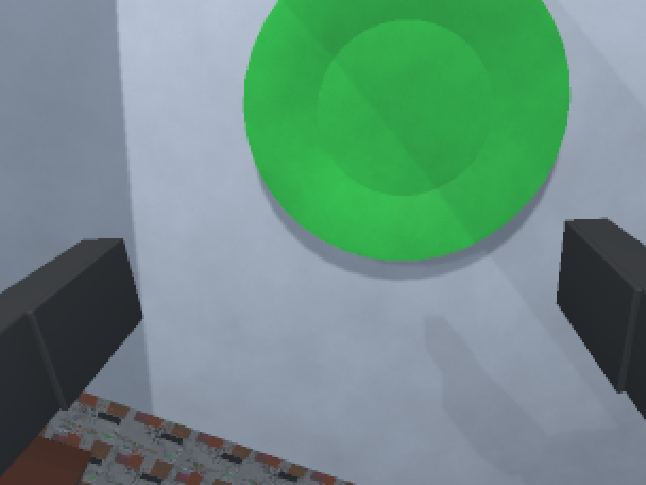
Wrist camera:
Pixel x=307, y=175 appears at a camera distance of 0.272 meters.
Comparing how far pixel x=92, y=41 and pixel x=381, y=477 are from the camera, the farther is pixel x=381, y=477.
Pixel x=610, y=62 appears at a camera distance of 0.235 meters.
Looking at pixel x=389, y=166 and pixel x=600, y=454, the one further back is pixel x=600, y=454.
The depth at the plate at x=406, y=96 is 0.251 meters.
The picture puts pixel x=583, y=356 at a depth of 0.338 meters.
